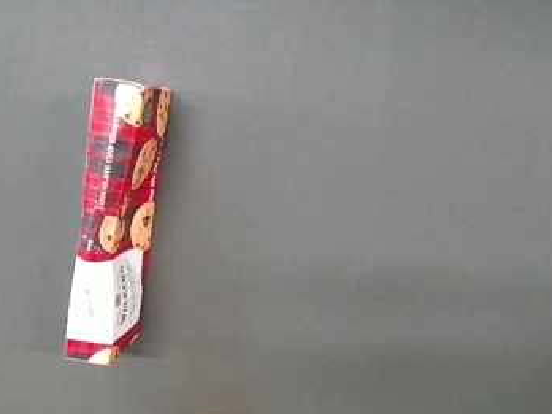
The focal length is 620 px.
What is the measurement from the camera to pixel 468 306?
581mm

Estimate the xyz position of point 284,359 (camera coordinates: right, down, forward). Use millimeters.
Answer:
(8, 147, 585)

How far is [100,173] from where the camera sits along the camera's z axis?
0.475m

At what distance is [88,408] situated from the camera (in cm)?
58.8

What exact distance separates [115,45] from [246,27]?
0.375 feet

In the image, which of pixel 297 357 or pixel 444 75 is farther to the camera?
pixel 297 357

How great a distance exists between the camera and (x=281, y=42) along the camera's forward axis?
54.2 centimetres

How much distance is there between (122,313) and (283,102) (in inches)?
9.06

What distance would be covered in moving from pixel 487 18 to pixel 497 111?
80 mm

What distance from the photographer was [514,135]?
0.556m

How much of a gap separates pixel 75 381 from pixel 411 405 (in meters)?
0.329

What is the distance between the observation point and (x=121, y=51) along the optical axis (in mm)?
540

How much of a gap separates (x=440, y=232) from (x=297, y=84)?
18.8cm

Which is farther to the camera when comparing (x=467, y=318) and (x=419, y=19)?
(x=467, y=318)

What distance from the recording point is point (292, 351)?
58.5 cm

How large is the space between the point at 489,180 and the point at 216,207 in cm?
25.0

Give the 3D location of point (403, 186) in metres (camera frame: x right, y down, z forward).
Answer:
(0.116, -0.018, 0.563)

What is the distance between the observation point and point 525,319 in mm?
582

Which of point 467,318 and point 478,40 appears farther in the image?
point 467,318

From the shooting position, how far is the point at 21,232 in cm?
56.0

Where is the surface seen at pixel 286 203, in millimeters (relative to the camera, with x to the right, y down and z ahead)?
(9, -2, 564)
